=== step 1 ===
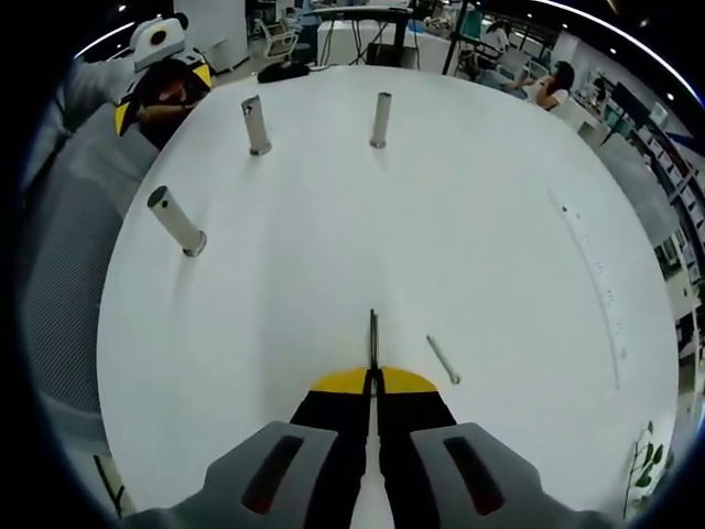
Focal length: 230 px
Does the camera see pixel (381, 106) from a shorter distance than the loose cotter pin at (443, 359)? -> No
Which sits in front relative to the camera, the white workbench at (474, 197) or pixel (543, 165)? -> The white workbench at (474, 197)
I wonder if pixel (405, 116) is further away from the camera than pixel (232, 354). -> Yes
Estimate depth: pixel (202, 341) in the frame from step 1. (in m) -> About 0.129 m
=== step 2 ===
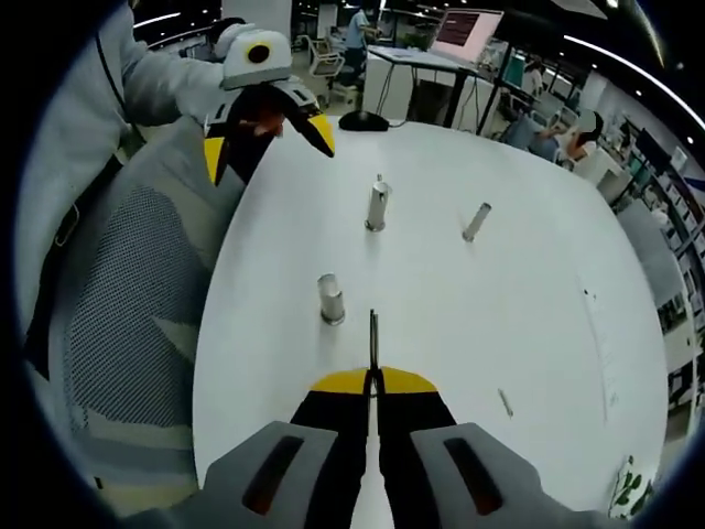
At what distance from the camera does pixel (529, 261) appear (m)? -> About 0.298 m
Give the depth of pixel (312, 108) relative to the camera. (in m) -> About 0.190 m
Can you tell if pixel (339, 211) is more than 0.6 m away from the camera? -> No
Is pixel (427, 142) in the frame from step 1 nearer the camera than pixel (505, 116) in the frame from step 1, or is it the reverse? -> Pixel (427, 142) in the frame from step 1
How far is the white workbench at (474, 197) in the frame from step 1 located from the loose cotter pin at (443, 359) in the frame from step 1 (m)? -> About 0.161 m
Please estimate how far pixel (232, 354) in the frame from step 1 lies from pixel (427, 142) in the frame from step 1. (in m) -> About 0.292 m
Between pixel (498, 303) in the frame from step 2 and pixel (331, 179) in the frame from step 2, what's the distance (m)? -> About 0.301 m
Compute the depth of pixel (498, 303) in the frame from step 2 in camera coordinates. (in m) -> About 0.256 m
